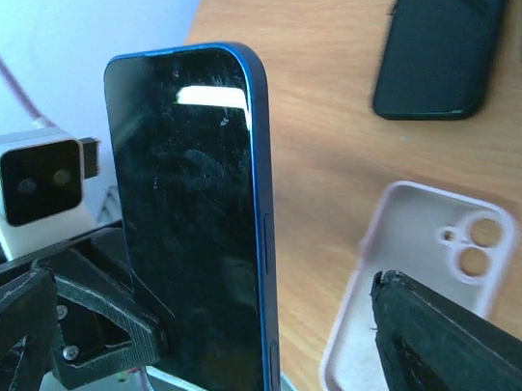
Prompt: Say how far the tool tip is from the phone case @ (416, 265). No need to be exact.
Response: 0.19 m.

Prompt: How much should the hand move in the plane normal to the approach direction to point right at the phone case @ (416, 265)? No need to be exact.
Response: Right by 0.13 m and down by 0.09 m.

